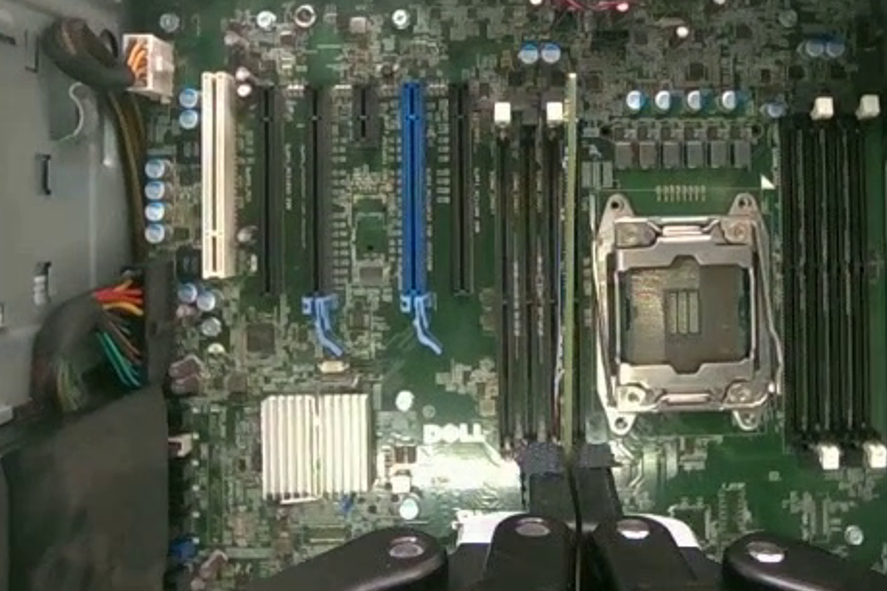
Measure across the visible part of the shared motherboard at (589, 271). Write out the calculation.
Physical span ≈ 30.4 cm
Edge pixels: (179, 293), (881, 256)
Span in the image = √((881 − 179)² + (293 − 256)²) = 703 px
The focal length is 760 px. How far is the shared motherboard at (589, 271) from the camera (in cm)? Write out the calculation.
Distance from the camera = focal length × physical span / span in the image = 760 × 30.4 / 703 = 32.9 cm
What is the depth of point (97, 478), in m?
0.251
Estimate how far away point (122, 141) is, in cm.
32.0
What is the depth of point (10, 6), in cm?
25.0
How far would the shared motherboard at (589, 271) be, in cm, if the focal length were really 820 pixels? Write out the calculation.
Distance from the camera = focal length × physical span / span in the image = 820 × 30.4 / 703 = 35.5 cm
